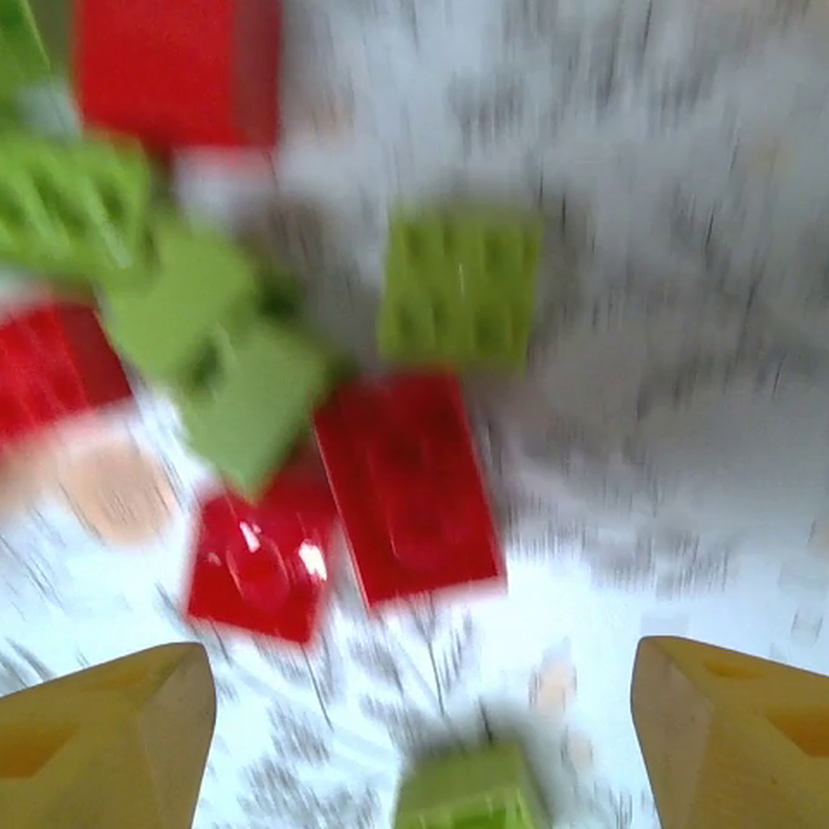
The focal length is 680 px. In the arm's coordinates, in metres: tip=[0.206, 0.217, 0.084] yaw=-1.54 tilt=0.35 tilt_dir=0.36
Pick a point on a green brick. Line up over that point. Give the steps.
Green brick: at (461, 268)
Going straight down, the gripper lands at: (448, 552)
Offset right in the image ≈ 0.004 m
Offset up in the image ≈ 0.060 m
Image right, in the arm's axes = (cos(yaw), sin(yaw)) = (cos(-1.54), sin(-1.54)) = (0.031, -1.000)
Image up, in the arm's axes = (-sin(yaw), cos(yaw)) = (1.000, 0.031)
Move = offset right * image right + offset up * image up = 0.004 * (0.031, -1.000) + 0.060 * (1.000, 0.031) = (0.060, -0.002) m
Target = tip + move = (0.206, 0.217) + (0.060, -0.002) = (0.266, 0.215) m
Length of the move = sqrt(0.060^2 + (-0.002)^2) = 0.060 m
Lined up already (within 0.02 m)? 0.060 >= 0.02, so no
